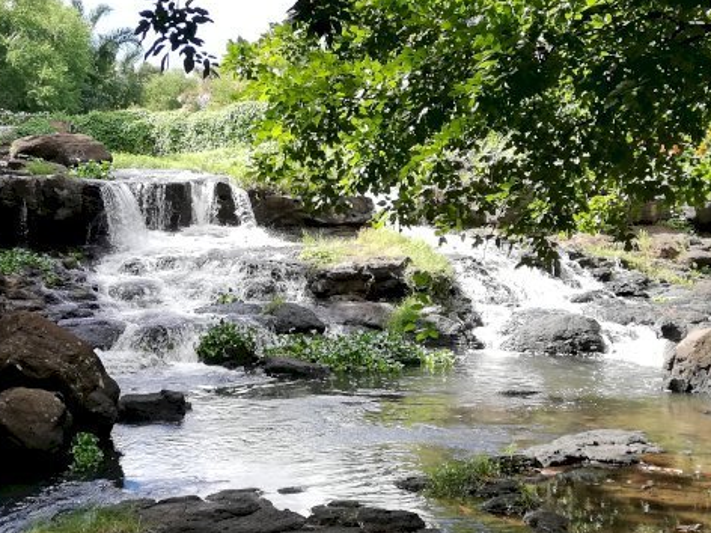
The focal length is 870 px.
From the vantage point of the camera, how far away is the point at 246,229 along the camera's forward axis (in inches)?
974

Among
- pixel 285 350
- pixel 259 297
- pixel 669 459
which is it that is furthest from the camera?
pixel 259 297

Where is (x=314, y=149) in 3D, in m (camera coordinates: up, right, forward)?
(0.87, -0.32, 6.46)

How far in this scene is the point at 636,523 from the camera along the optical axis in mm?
7571

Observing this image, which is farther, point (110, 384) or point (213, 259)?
point (213, 259)

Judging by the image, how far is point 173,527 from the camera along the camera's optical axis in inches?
269

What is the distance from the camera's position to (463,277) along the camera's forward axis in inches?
826

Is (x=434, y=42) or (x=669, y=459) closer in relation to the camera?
(x=434, y=42)

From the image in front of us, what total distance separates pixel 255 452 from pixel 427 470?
2.05 metres

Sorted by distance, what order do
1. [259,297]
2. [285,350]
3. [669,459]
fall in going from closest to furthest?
[669,459] < [285,350] < [259,297]

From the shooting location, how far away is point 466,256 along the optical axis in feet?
72.4

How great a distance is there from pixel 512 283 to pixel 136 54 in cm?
3225

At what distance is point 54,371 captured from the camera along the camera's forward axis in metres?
9.59

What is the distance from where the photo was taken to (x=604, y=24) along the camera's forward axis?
605cm

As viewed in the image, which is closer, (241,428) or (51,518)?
(51,518)

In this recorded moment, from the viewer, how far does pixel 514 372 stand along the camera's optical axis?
1544 cm

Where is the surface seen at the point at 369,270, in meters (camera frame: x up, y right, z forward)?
(-0.08, 0.27, 19.69)

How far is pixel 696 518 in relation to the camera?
7.73 metres

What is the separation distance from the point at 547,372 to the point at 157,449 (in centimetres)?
791

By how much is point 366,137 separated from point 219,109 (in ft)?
114

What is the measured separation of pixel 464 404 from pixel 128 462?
5340mm

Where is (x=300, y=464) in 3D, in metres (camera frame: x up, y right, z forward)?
(-2.14, -0.62, 9.47)

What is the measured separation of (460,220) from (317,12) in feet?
10.4
